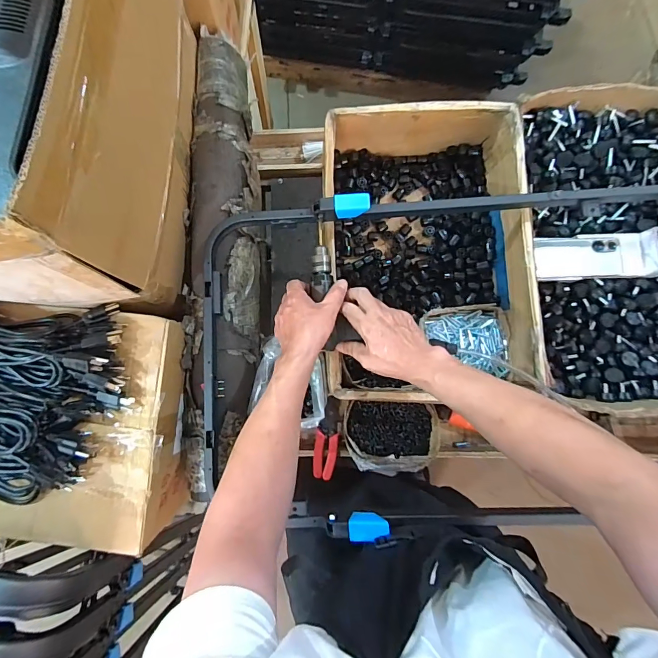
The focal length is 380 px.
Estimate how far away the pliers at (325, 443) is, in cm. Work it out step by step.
Opposite edges: (331, 396), (323, 480)
Physical size parallel to the image plane ≈ 17.6 cm
Size in pixels = √((331 − 323)² + (480 − 396)²) = 84 px
Depth = focal length × physical size / size in pixels = 380 × 17.6 / 84 = 79.6 cm
